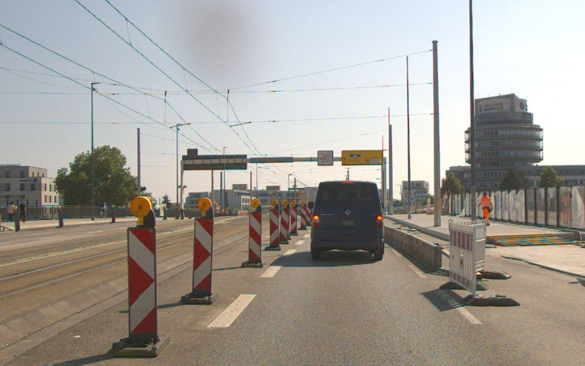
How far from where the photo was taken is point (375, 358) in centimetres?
750

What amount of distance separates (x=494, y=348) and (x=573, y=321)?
2392 mm

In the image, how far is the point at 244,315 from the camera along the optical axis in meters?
10.4

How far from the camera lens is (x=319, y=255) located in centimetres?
1942

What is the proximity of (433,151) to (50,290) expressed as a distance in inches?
1277

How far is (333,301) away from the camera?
462 inches

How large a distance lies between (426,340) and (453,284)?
5287mm

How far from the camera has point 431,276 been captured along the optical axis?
51.9ft

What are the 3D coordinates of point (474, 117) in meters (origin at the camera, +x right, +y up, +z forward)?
(7.37, 2.52, 31.16)

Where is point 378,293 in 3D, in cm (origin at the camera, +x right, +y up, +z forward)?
(140, -172, 1264)

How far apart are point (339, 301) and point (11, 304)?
14.9ft

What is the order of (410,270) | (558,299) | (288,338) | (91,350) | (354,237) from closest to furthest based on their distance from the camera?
1. (91,350)
2. (288,338)
3. (558,299)
4. (410,270)
5. (354,237)

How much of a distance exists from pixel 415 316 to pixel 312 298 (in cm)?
238

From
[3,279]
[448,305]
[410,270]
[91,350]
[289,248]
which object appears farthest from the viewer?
[289,248]

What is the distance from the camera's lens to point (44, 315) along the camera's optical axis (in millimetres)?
9584

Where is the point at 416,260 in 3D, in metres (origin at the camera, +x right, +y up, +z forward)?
(3.20, -1.91, 19.95)

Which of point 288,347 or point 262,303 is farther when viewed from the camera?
point 262,303

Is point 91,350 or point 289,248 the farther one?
point 289,248

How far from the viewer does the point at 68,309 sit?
34.1ft

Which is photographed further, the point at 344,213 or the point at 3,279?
the point at 344,213

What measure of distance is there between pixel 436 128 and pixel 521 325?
110ft

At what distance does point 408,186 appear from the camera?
197 feet

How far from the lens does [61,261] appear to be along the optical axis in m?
17.8
